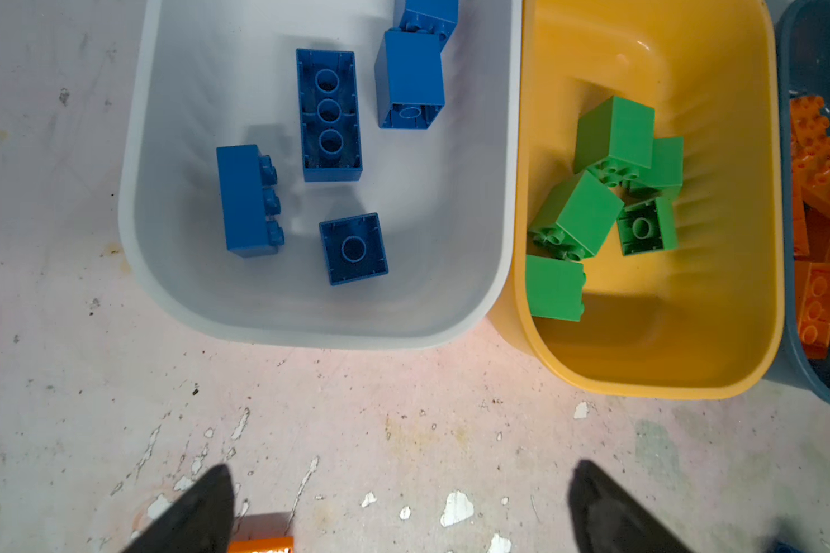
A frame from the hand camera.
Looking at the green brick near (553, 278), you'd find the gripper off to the left in this shot.
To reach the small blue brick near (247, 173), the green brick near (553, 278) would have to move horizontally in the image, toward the left.
